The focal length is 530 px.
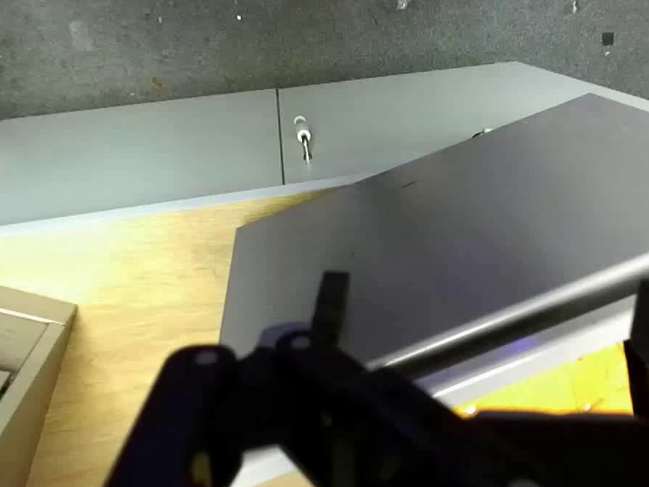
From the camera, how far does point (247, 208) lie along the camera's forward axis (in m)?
0.501

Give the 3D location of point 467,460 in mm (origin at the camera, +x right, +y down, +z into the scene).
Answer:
(21, 31, 75)

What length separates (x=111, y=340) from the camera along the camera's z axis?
21.24 inches

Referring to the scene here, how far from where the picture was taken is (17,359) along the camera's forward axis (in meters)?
0.456

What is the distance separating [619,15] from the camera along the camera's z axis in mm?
1281

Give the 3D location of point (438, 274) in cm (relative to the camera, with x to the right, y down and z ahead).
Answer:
(6.7, 1.8, 30.7)

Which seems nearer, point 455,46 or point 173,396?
point 173,396

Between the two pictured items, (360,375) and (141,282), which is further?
(141,282)

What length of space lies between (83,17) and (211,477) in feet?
4.201

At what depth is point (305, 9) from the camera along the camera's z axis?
120.8cm

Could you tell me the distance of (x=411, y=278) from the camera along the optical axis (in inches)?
12.31

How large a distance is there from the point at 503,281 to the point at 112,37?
1.161 metres

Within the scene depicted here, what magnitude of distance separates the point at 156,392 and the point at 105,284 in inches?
17.28

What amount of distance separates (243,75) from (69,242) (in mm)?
846

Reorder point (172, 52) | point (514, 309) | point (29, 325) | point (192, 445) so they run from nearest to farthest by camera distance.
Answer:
point (192, 445) → point (514, 309) → point (29, 325) → point (172, 52)

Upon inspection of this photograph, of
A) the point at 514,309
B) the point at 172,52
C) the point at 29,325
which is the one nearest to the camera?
the point at 514,309

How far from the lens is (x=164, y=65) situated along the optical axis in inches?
48.34

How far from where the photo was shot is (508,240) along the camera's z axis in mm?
310

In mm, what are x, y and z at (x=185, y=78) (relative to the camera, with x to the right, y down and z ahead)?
(-307, -369, 1243)

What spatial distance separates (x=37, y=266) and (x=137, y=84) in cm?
84.0

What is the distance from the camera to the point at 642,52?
132.4cm

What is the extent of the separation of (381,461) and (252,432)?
0.158ft
